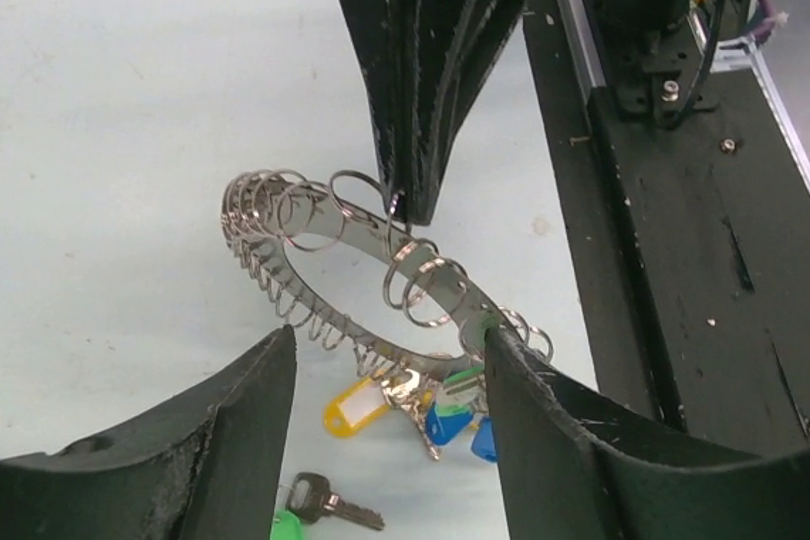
> Which side edge of the image is the silver key @ 311,499 not nearer to than the blue tag @ 441,428, left or right?
Right
> Looking through the camera, which side of the silver key @ 311,499 does the blue tag @ 441,428 not sit on, left or right?
Left
